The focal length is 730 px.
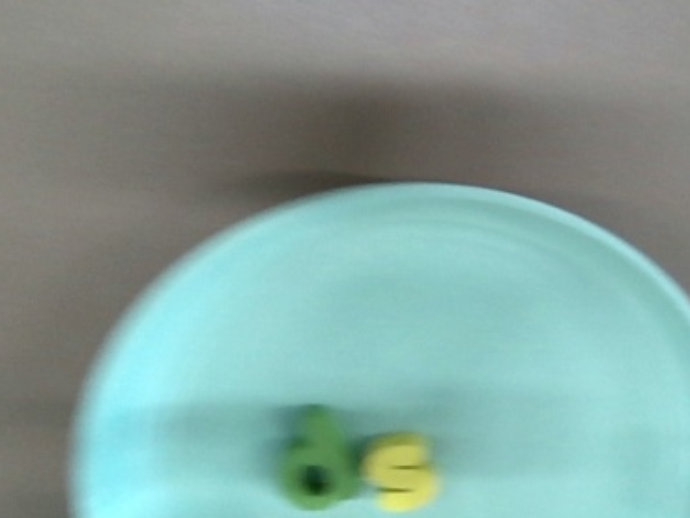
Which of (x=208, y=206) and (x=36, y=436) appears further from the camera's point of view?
(x=36, y=436)

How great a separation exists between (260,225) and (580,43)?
0.329 feet

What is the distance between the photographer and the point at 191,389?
22.4 centimetres

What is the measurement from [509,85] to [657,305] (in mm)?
75

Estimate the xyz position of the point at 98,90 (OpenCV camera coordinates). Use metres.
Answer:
(-0.067, -0.046, 0.211)

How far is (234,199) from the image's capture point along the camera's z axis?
0.216 metres

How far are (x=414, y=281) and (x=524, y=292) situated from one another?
0.107 feet

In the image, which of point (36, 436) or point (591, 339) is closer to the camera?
point (591, 339)

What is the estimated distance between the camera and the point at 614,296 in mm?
203

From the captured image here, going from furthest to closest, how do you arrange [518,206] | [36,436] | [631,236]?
[36,436] → [631,236] → [518,206]

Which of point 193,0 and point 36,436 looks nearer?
point 193,0

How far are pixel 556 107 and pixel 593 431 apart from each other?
101 mm

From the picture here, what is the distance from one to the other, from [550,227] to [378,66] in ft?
0.212

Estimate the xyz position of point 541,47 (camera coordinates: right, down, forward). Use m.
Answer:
(0.054, -0.058, 0.199)

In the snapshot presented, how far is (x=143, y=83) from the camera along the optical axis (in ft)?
0.687

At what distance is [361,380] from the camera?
0.222m

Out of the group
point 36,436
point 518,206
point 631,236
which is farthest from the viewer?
point 36,436

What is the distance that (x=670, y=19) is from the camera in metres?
0.194

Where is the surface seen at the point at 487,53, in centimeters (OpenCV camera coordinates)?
(3.9, -5.6, 20.0)

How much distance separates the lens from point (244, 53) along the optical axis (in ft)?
0.673

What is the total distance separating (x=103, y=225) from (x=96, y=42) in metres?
0.050

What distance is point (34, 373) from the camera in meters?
0.236

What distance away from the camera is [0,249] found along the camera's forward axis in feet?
0.740
